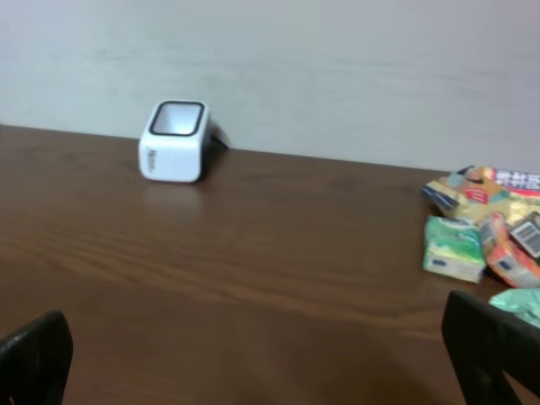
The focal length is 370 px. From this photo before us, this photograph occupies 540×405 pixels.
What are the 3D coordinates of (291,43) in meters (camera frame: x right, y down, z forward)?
(0.031, -0.232, 0.533)

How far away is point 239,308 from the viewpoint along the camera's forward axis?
0.327m

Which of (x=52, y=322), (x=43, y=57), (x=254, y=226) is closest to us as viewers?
(x=52, y=322)

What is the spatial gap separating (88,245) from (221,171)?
9.19 inches

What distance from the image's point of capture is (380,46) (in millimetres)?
515

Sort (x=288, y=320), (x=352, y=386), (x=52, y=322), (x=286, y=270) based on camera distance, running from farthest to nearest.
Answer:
1. (x=286, y=270)
2. (x=288, y=320)
3. (x=352, y=386)
4. (x=52, y=322)

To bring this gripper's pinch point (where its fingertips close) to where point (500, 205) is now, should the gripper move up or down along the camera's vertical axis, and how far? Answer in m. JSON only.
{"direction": "up", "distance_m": 0.031}

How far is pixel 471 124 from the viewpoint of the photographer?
1.783 ft

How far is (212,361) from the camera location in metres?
0.279

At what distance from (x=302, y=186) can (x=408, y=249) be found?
0.177 metres

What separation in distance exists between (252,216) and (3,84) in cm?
57.9

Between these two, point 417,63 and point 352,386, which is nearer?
point 352,386

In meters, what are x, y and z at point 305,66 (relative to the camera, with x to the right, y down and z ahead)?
(0.052, -0.201, 0.546)

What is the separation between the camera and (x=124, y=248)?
390mm

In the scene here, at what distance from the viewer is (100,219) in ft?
1.426

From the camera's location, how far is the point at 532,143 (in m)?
0.543

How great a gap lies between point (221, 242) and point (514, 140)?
0.449 m

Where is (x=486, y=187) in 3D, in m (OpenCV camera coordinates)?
(0.243, -0.017, 0.426)

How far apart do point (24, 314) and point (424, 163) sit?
55.7 cm

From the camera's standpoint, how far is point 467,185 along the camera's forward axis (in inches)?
16.82

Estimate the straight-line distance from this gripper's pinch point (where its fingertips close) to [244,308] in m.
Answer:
0.242

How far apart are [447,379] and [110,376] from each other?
0.821 feet

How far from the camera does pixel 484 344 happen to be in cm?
8.0

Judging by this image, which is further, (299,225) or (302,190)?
(302,190)

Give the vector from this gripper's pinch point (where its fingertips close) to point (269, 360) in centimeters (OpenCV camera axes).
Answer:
(0.6, 8.8, 18.9)

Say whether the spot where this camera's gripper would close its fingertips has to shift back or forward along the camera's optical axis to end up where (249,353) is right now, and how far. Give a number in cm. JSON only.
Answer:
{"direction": "forward", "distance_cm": 19.3}

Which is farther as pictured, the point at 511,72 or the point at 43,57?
the point at 43,57
